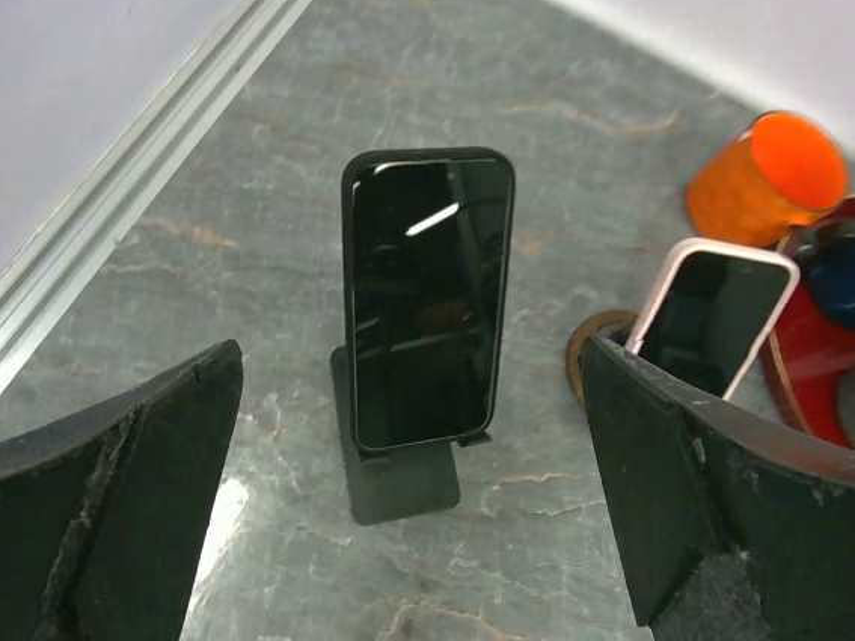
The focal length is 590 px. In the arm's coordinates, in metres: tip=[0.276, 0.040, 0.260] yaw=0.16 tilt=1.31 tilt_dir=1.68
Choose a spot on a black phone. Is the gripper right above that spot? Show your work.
Black phone: at (427, 214)
Going straight down, the gripper lands at: (334, 473)
Offset right in the image ~ 0.021 m
Offset up in the image ~ 0.084 m
Image right, in the arm's axes = (cos(yaw), sin(yaw)) = (cos(0.16), sin(0.16)) = (0.987, 0.159)
Image up, in the arm's axes = (-sin(yaw), cos(yaw)) = (-0.159, 0.987)
Move = offset right * image right + offset up * image up = 0.021 * (0.987, 0.159) + 0.084 * (-0.159, 0.987) = (0.007, 0.086) m
Target = tip + move = (0.276, 0.040) + (0.007, 0.086) = (0.283, 0.126) m
Distance to move = sqrt(0.007**2 + 0.086**2) = 0.086 m
Lined up (within 0.02 m)? 0.086 >= 0.02, so no
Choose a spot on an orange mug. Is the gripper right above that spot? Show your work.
Orange mug: at (778, 180)
Going straight down, the gripper lands at: (334, 473)
Offset right in the image ~ 0.329 m
Offset up in the image ~ 0.217 m
Image right, in the arm's axes = (cos(yaw), sin(yaw)) = (cos(0.16), sin(0.16)) = (0.987, 0.159)
Image up, in the arm's axes = (-sin(yaw), cos(yaw)) = (-0.159, 0.987)
Move = offset right * image right + offset up * image up = 0.329 * (0.987, 0.159) + 0.217 * (-0.159, 0.987) = (0.290, 0.266) m
Target = tip + move = (0.276, 0.040) + (0.290, 0.266) = (0.566, 0.306) m
Distance to move = sqrt(0.290**2 + 0.266**2) = 0.394 m
Lined up (within 0.02 m)? 0.394 >= 0.02, so no
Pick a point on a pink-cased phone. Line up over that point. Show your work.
Pink-cased phone: at (685, 248)
Going straight down, the gripper lands at: (334, 473)
Offset right in the image ~ 0.176 m
Offset up in the image ~ 0.105 m
Image right, in the arm's axes = (cos(yaw), sin(yaw)) = (cos(0.16), sin(0.16)) = (0.987, 0.159)
Image up, in the arm's axes = (-sin(yaw), cos(yaw)) = (-0.159, 0.987)
Move = offset right * image right + offset up * image up = 0.176 * (0.987, 0.159) + 0.105 * (-0.159, 0.987) = (0.157, 0.132) m
Target = tip + move = (0.276, 0.040) + (0.157, 0.132) = (0.433, 0.172) m
Distance to move = sqrt(0.157**2 + 0.132**2) = 0.205 m
Lined up before moving (within 0.02 m)? 0.205 >= 0.02, so no
